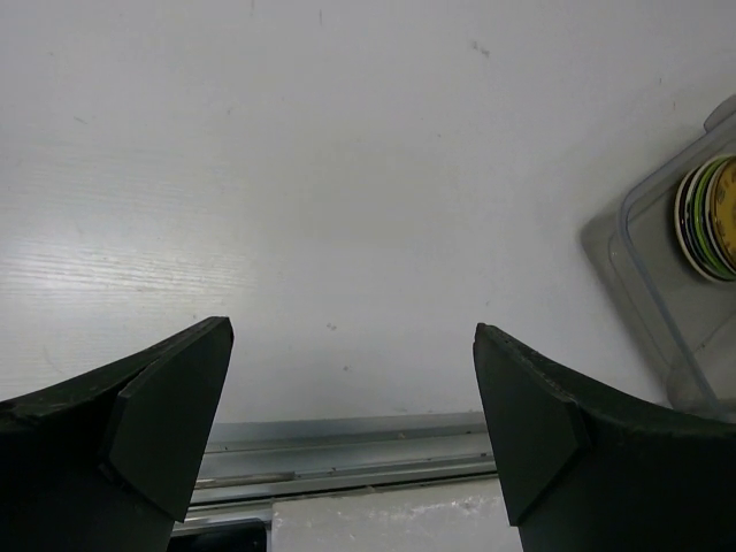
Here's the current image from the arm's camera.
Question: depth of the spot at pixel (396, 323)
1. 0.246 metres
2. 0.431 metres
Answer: 2

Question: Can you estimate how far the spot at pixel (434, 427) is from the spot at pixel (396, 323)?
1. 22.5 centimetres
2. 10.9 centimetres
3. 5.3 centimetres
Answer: 2

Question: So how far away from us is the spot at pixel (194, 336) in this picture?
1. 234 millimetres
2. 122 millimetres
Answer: 2

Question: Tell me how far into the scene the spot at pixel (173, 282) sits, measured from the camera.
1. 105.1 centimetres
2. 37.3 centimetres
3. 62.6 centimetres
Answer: 2

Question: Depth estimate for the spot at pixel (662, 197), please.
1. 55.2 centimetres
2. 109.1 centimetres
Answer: 1

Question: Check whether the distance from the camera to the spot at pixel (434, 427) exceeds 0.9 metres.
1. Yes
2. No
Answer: 2

